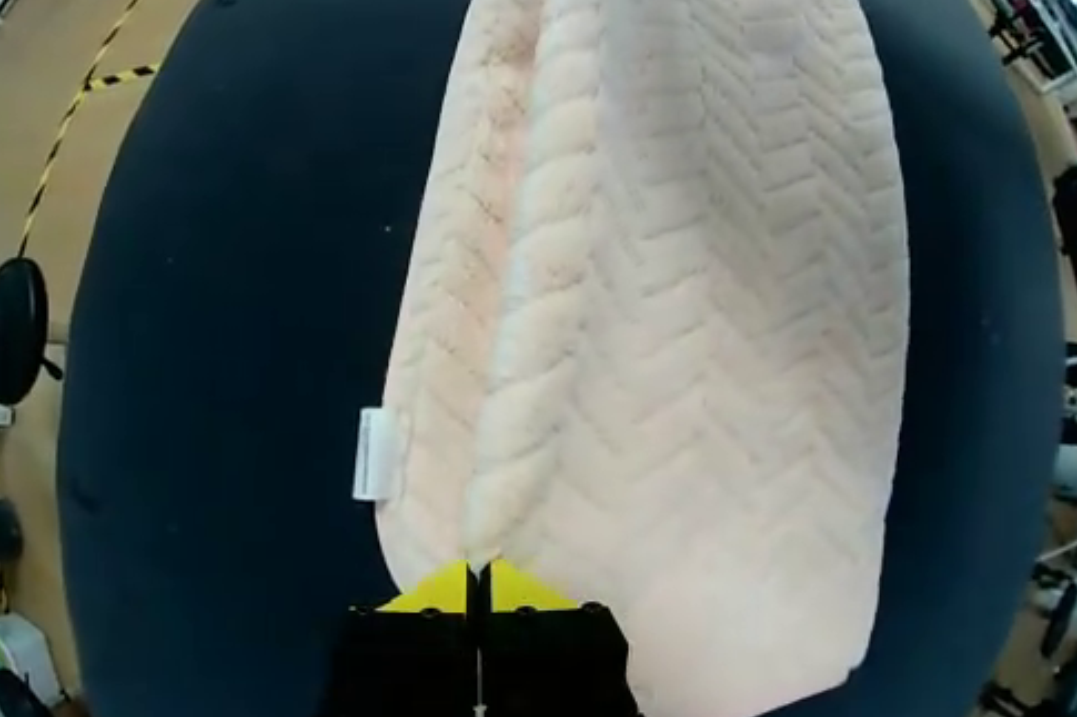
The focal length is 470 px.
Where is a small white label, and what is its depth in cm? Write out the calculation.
Pixel: (378, 453)
Edges: (370, 501), (373, 407)
Size in pixels = sqrt((373 - 370)^2 + (501 - 407)^2) = 94 px
True size ≈ 3.2 cm
Depth = focal length * true size / size in pixels = 470 * 3.2 / 94 = 16.0 cm
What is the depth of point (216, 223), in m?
0.16
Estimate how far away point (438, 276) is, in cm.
14.0
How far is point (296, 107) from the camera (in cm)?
16.1
